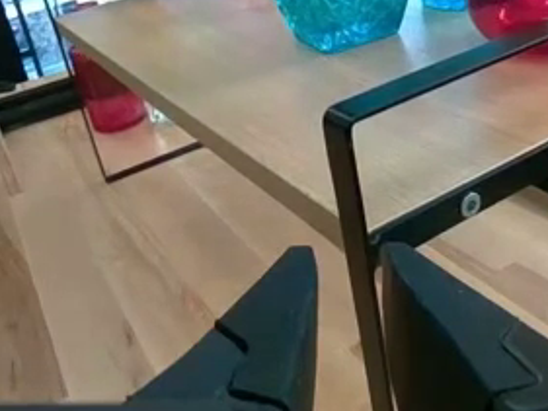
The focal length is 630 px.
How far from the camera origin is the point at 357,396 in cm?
30.7

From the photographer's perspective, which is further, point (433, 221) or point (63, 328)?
point (63, 328)

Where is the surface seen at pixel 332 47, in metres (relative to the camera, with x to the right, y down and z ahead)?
(0.028, -0.074, 0.292)

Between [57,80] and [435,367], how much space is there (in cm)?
78.5

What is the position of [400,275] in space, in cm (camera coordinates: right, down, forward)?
(1.8, 1.0, 9.0)

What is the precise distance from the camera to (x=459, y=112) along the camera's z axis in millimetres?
214

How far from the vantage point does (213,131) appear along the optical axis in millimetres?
240

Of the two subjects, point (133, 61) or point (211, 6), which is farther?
point (211, 6)

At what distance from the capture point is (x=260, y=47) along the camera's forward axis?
320 millimetres

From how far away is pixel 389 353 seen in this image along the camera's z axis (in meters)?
0.096

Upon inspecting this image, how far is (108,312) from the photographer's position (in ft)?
1.313

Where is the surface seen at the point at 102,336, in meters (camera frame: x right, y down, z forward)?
(-0.101, 0.076, 0.381)

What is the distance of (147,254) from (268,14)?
18.7 centimetres

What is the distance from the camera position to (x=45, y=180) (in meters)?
0.581

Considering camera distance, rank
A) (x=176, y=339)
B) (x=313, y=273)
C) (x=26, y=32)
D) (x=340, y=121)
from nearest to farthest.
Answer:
(x=313, y=273) → (x=340, y=121) → (x=176, y=339) → (x=26, y=32)

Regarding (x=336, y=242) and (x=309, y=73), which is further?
(x=309, y=73)

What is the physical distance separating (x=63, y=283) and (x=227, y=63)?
0.212m

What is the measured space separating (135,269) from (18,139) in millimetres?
332

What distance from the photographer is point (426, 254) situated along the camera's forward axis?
39.2cm

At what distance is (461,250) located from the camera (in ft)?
1.269

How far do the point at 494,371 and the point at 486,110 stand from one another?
164 mm

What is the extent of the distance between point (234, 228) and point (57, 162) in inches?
9.64

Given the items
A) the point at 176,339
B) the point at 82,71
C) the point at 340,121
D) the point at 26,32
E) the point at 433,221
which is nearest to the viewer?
the point at 340,121
